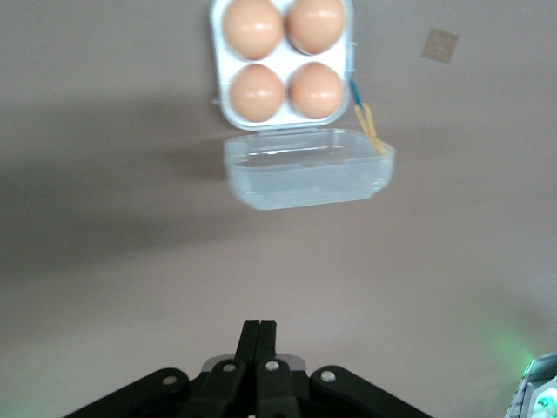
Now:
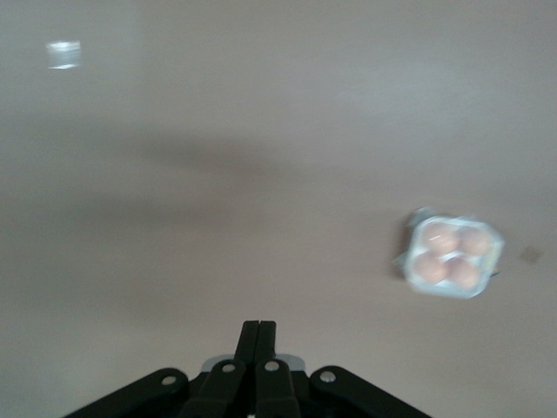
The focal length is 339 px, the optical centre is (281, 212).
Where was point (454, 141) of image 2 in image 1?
out of view
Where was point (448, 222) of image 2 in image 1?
out of view
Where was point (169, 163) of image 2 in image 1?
out of view
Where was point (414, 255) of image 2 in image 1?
[226, 78]
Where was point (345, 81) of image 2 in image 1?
out of view
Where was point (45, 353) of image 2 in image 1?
out of view
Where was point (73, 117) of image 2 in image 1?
out of view
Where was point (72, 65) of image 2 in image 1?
out of view
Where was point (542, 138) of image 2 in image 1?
out of view
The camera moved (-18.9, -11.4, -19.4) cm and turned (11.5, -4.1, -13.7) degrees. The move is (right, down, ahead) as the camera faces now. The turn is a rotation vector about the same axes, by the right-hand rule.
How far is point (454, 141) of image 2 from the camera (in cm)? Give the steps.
Match in image 1: out of view, so can't triangulate
Depth ≈ 45.1 cm
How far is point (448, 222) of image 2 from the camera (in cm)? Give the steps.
Match in image 1: out of view, so can't triangulate
Depth ≈ 44.6 cm
